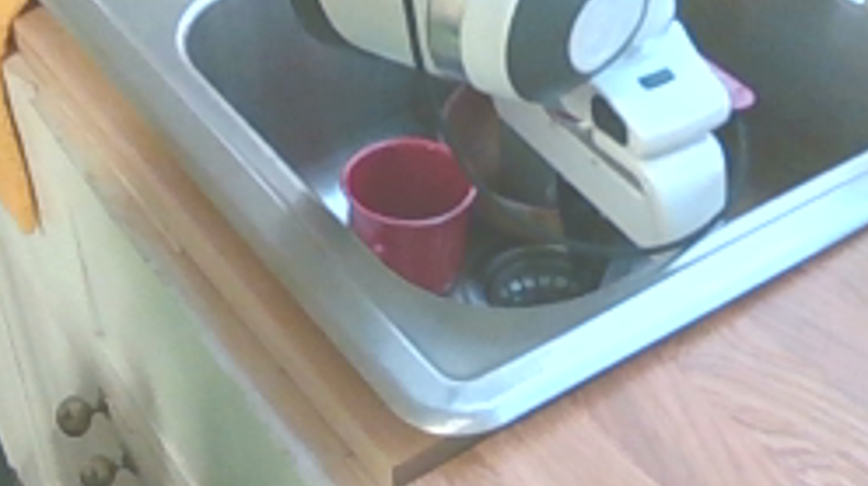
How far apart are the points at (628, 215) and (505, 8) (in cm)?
20.2
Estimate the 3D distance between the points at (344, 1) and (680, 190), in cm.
20.9
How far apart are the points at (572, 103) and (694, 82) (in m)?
0.068
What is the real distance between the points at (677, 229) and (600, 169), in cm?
7.2
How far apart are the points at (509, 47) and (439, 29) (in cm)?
4.0
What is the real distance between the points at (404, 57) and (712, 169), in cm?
18.5
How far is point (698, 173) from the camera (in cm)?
75.1
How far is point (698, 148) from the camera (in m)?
0.753
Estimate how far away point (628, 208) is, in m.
0.795
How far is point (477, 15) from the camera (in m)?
0.651
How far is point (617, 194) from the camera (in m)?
0.801
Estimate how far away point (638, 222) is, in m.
0.789
